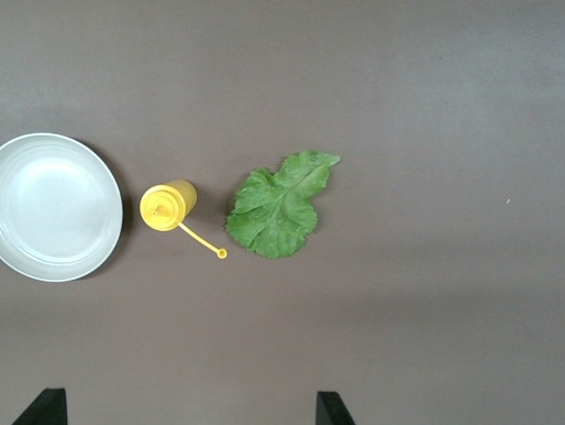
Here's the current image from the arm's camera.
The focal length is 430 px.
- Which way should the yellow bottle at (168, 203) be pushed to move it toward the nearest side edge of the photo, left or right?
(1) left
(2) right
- 1
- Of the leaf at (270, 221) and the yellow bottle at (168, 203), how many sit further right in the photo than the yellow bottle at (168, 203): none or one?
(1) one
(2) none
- 1
